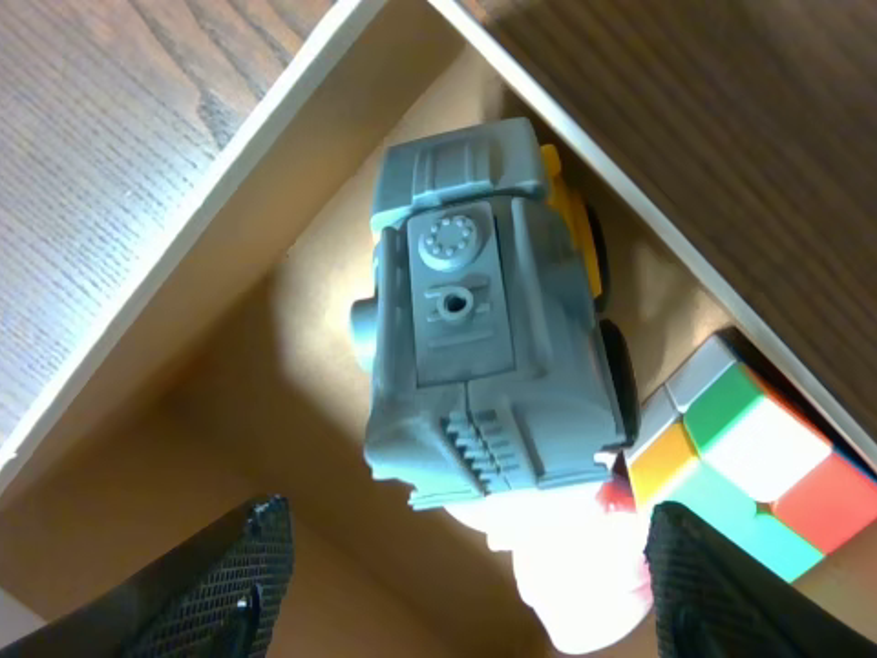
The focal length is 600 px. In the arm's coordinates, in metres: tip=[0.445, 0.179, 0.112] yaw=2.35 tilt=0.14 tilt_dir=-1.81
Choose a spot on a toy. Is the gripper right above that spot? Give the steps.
Toy: at (494, 357)
Where the gripper would land: (474, 468)
Gap right in the image ≈ 0.004 m
Gap up in the image ≈ 0.023 m
Image right, in the arm's axes = (cos(yaw), sin(yaw)) = (cos(2.35), sin(2.35)) = (-0.703, 0.711)
Image up, in the arm's axes = (-sin(yaw), cos(yaw)) = (-0.711, -0.703)
Move = gap right * image right + gap up * image up = 0.004 * (-0.703, 0.711) + 0.023 * (-0.711, -0.703) = (-0.019, -0.013) m
New position = tip + move = (0.445, 0.179) + (-0.019, -0.013) = (0.426, 0.166) m
Distance to move = sqrt((-0.019)^2 + (-0.013)^2) = 0.023 m
Lined up (within 0.02 m)? 0.023 >= 0.02, so no
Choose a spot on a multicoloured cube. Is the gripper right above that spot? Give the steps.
Multicoloured cube: at (729, 456)
Where the gripper would land: (474, 468)
Gap right in the image ≈ 0.072 m
Gap up in the image ≈ -0.027 m, ignoring height (the point only appears above the landing spot because of the viewpoint)
Image right, in the arm's axes = (cos(yaw), sin(yaw)) = (cos(2.35), sin(2.35)) = (-0.703, 0.711)
Image up, in the arm's axes = (-sin(yaw), cos(yaw)) = (-0.711, -0.703)
Move = gap right * image right + gap up * image up = 0.072 * (-0.703, 0.711) + (-0.027) * (-0.711, -0.703) = (-0.031, 0.070) m
New position = tip + move = (0.445, 0.179) + (-0.031, 0.070) = (0.414, 0.249) m
Distance to move = sqrt((-0.031)^2 + 0.070^2) = 0.077 m
Lined up (within 0.02 m)? 0.077 >= 0.02, so no
